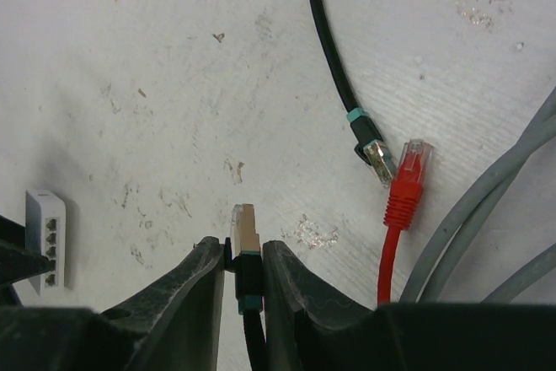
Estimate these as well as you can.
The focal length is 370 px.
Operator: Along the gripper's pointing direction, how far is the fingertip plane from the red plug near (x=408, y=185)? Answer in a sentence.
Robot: The red plug is 0.03m ahead.
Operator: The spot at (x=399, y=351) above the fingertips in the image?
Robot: No.
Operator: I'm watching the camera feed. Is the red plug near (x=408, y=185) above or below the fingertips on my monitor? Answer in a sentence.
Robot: The red plug near (x=408, y=185) appears above the fingertips in the picture.
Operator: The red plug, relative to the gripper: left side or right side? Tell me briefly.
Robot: Hmm, right.
